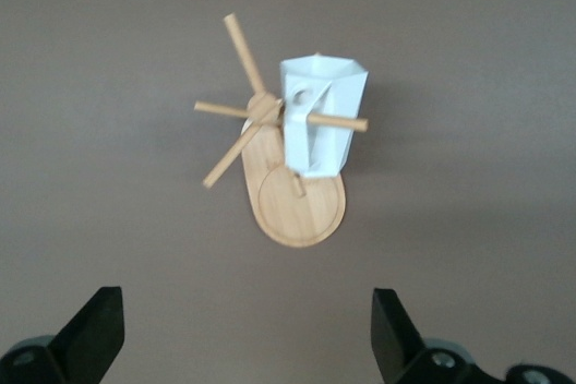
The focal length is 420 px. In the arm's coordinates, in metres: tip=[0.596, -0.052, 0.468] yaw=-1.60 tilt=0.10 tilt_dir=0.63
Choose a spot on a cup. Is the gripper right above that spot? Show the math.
Cup: at (320, 110)
Going straight down, the gripper lands at: (286, 193)
Gap right in the picture ≈ 0.039 m
Gap up in the picture ≈ 0.098 m
Picture right, in the arm's axes = (cos(yaw), sin(yaw)) = (cos(-1.60), sin(-1.60)) = (-0.029, -1.000)
Picture up, in the arm's axes = (-sin(yaw), cos(yaw)) = (1.000, -0.029)
Move = gap right × picture right + gap up × picture up = 0.039 × (-0.029, -1.000) + 0.098 × (1.000, -0.029) = (0.097, -0.042) m
New position = tip + move = (0.596, -0.052) + (0.097, -0.042) = (0.693, -0.094) m
Length of the move = √(0.097² + (-0.042)²) = 0.106 m
Lined up (within 0.02 m)? 0.106 ≥ 0.02, so no
